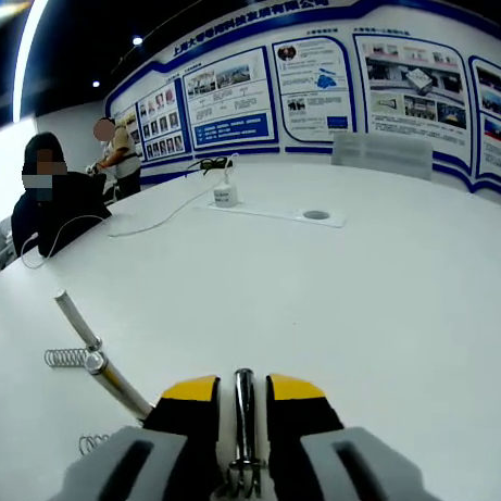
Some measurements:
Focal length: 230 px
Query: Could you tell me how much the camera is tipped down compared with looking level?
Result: About 28°.
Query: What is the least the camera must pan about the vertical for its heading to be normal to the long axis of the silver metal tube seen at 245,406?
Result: About 89°.
